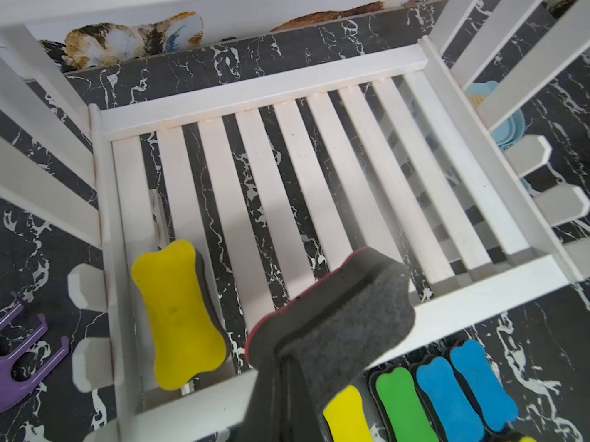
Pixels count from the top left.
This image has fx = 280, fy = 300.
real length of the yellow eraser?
roughly 6.6 centimetres
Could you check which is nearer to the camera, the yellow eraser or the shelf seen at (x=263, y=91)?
the yellow eraser
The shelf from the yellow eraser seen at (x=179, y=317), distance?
roughly 16.3 centimetres
